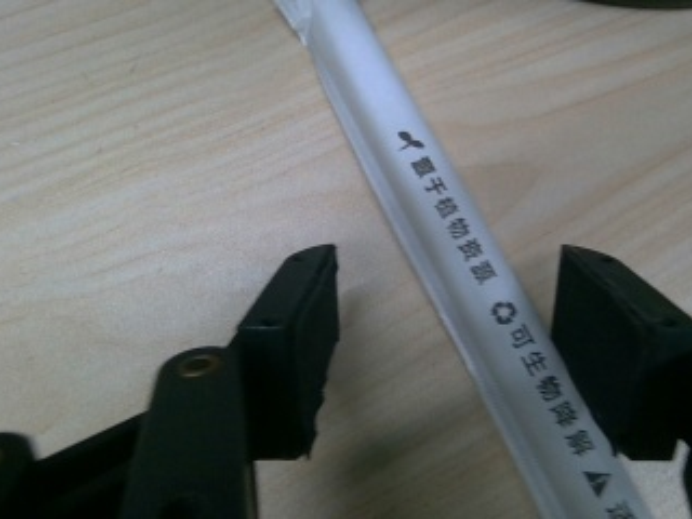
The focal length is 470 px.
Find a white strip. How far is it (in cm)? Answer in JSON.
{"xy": [576, 476], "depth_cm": 8.1}
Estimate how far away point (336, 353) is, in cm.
10.9
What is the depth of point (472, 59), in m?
0.135
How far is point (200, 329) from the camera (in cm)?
11.0
